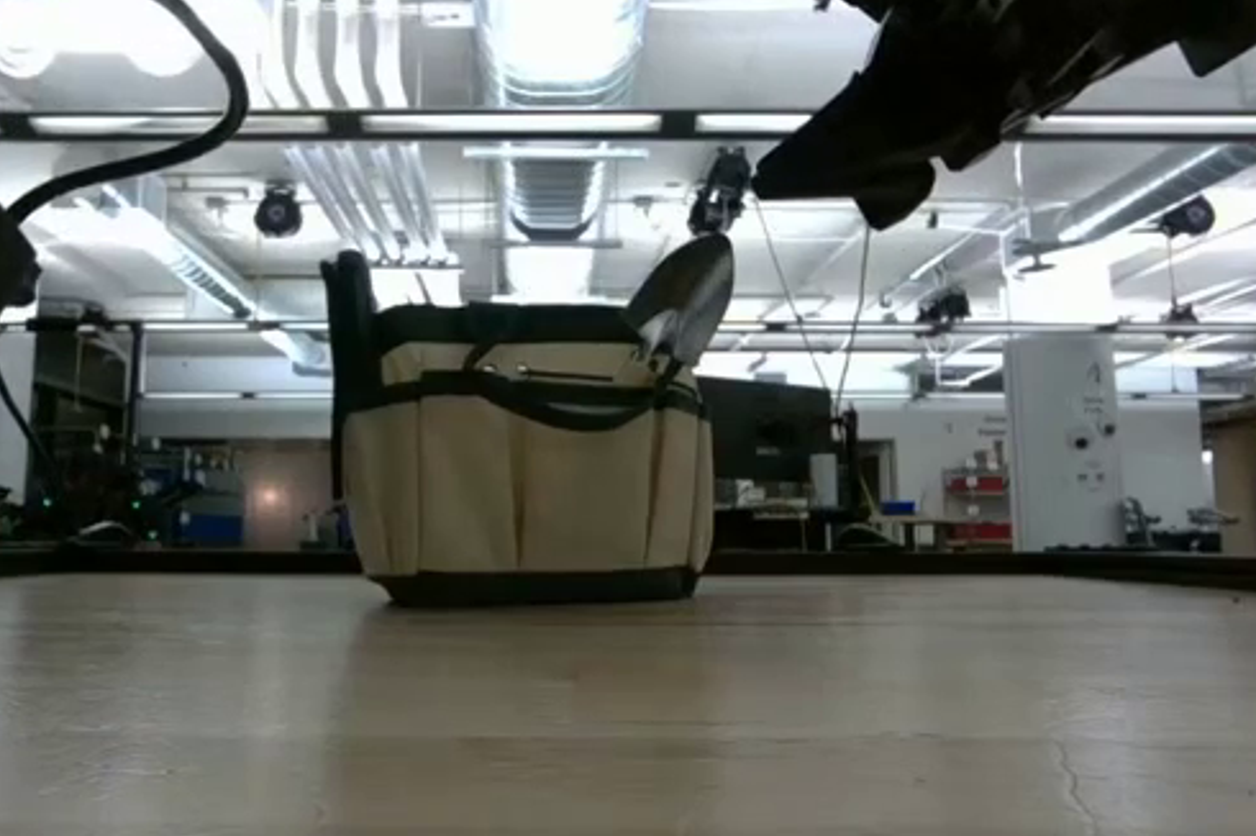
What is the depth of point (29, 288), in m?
0.274
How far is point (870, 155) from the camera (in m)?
0.342
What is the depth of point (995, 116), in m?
0.349
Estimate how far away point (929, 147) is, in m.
0.339
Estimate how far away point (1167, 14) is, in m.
0.342
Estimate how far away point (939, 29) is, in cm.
32.5
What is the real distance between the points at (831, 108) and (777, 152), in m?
0.026
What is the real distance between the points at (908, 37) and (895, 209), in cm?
10.7
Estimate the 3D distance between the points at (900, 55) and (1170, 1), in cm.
11.3
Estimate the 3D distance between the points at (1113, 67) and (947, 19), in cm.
8.5
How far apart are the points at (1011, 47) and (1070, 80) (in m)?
0.036
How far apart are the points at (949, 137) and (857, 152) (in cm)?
3.4
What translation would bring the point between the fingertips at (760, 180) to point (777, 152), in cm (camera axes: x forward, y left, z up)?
-1.2, -0.4, 0.8
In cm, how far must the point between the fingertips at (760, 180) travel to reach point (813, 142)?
2.7
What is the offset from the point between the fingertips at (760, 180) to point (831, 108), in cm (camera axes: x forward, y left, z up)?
-1.9, -2.4, 2.4
